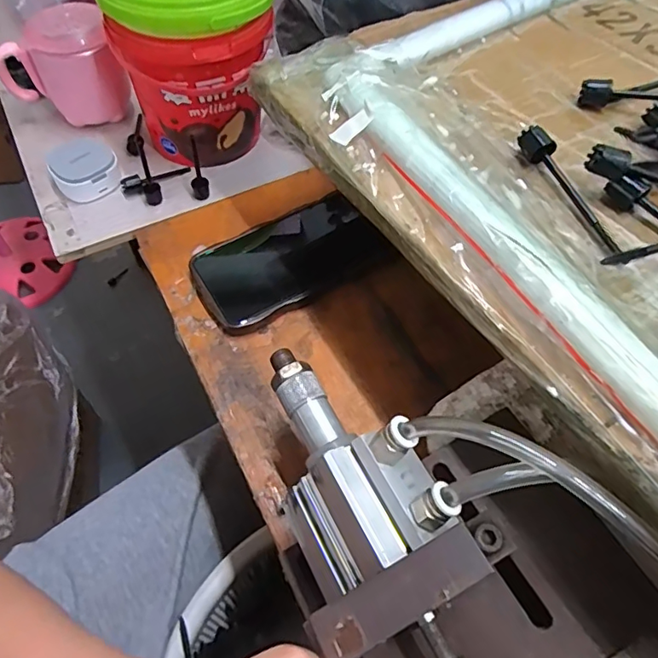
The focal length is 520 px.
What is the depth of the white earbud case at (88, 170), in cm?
46.1
